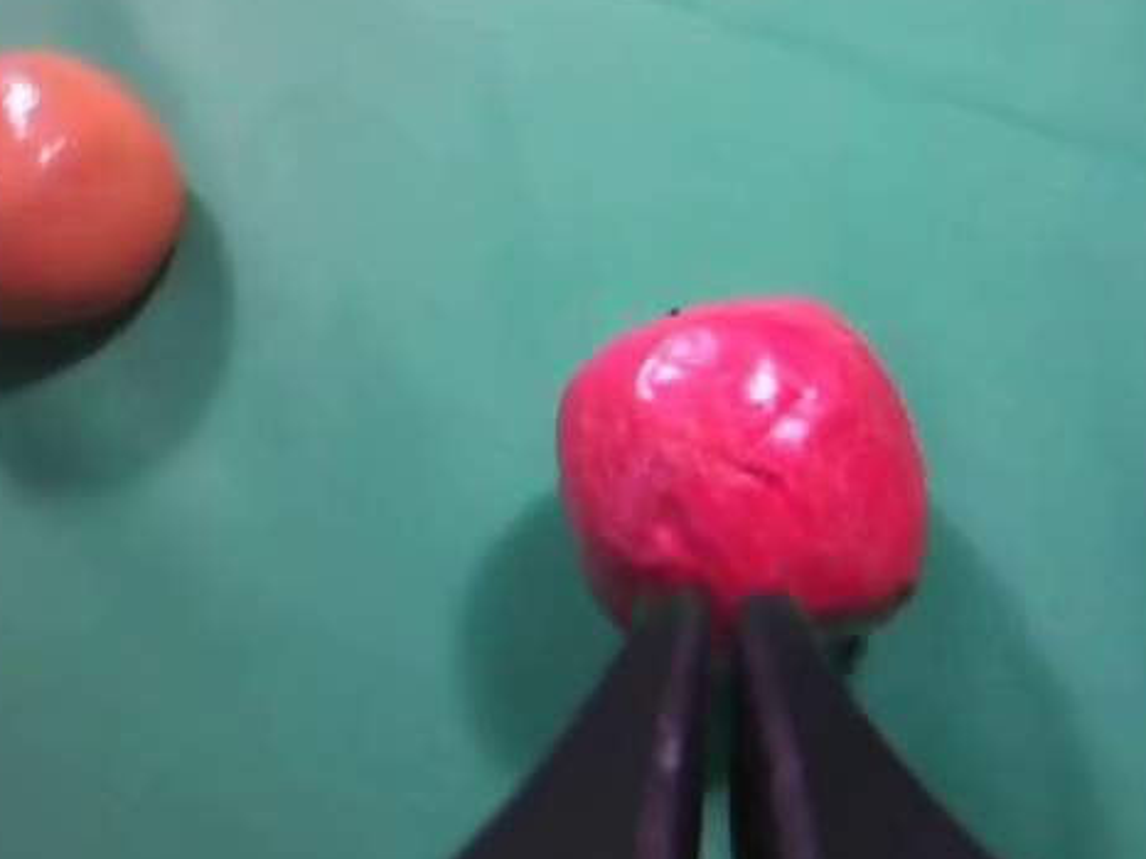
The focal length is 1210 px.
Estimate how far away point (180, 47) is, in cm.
37.6
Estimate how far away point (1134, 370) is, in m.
0.291
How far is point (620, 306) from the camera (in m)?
0.318
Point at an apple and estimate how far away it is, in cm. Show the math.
Position in the image: (741, 459)
Edges: (561, 466), (923, 466)
Apparent span = 923 - 561 = 362 px
Real span ≈ 7.1 cm
Depth = focal length * real span / apparent span = 1210 * 7.1 / 362 = 23.7 cm
